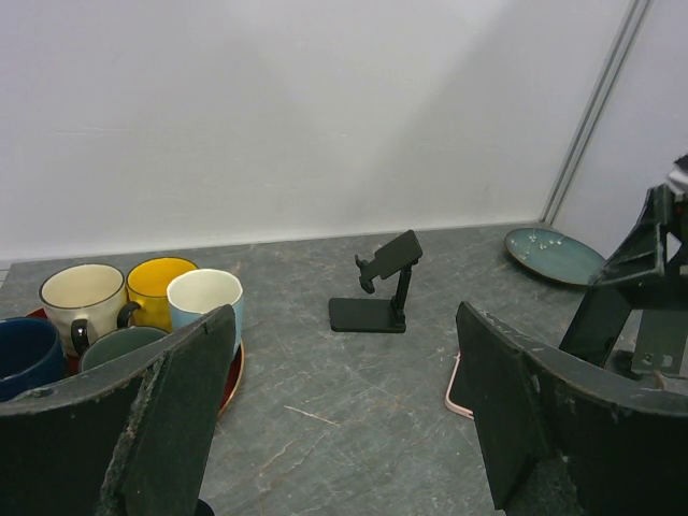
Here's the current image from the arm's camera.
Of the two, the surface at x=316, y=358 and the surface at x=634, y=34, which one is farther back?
The surface at x=634, y=34
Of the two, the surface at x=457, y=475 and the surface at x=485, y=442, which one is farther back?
The surface at x=457, y=475
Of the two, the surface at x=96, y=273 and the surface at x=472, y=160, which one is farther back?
The surface at x=472, y=160
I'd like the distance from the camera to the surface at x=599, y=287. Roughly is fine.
47 cm
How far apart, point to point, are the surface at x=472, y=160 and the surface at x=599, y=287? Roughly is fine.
50 cm
